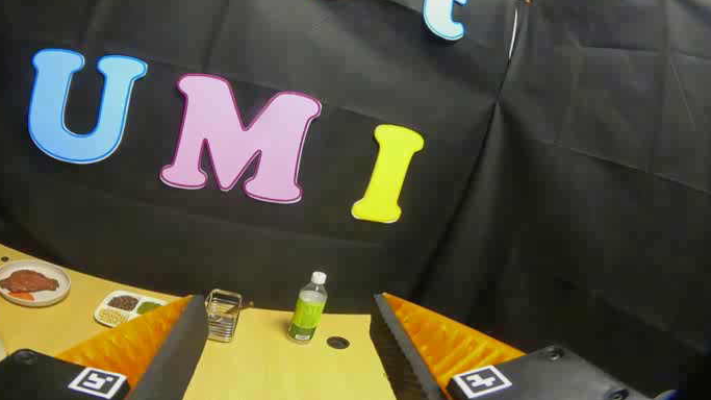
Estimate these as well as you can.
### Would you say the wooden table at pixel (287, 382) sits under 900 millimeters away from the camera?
Yes

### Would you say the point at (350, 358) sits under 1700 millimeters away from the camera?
Yes

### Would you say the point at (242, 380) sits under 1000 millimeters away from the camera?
Yes

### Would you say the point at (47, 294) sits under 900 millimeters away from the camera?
Yes

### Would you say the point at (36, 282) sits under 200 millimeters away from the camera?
No

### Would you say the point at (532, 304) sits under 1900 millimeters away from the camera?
Yes

